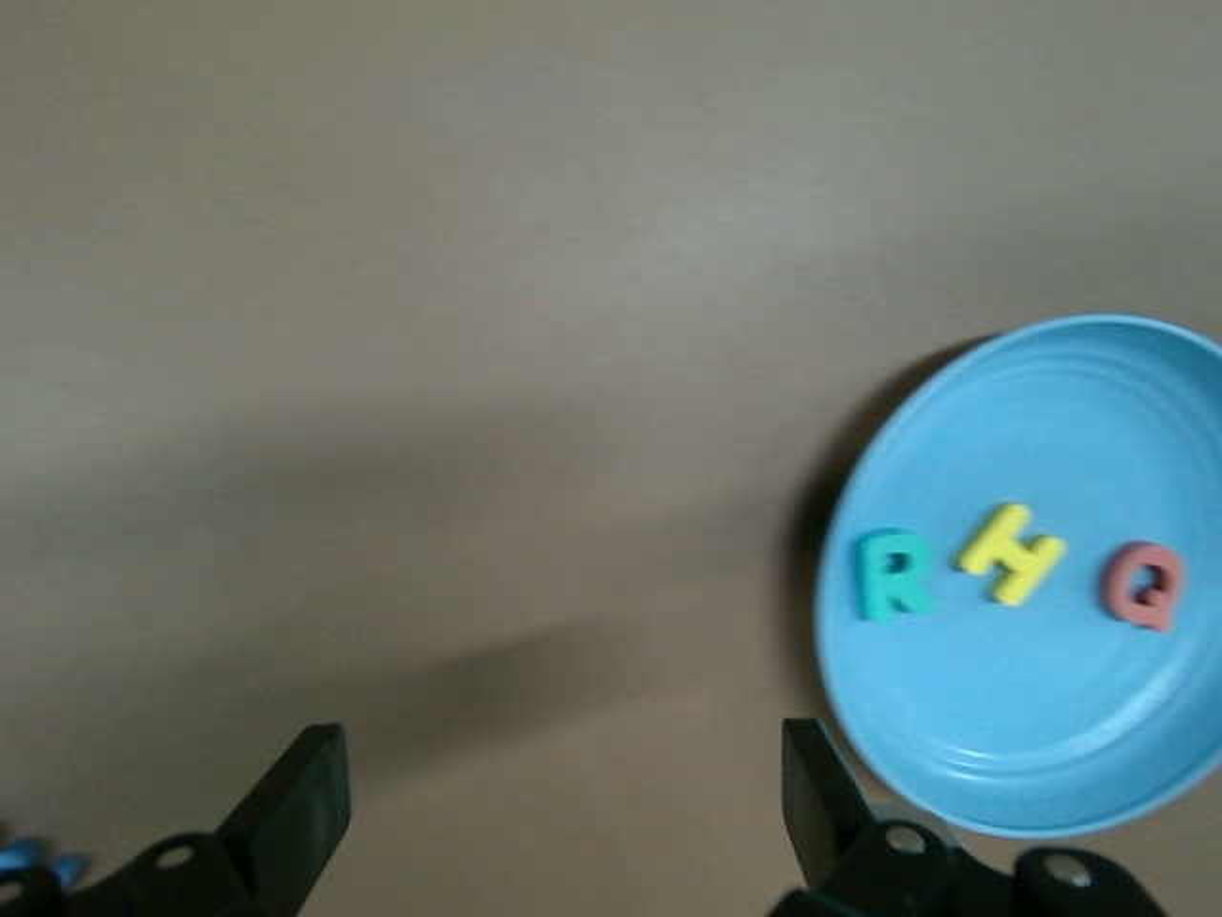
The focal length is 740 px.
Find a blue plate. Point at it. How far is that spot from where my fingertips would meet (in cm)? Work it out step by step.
Where the fingertips would meet: pixel (566, 730), depth: about 16.4 cm
Blue plate: pixel (1070, 765), depth: about 29.4 cm
Ahead = object depth - fingertip depth = 29.4 - 16.4 = 13.0 cm
Right of the fingertips: about 19.4 cm
Down from the fingertips: about 6.2 cm
Total distance = sqrt(ahead^2 + right^2 + down^2) = sqrt(13.0^2 + 19.4^2 + 6.2^2) = 24.2 cm
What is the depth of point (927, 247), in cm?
26.6
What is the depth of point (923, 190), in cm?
26.3
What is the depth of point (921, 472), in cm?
27.4
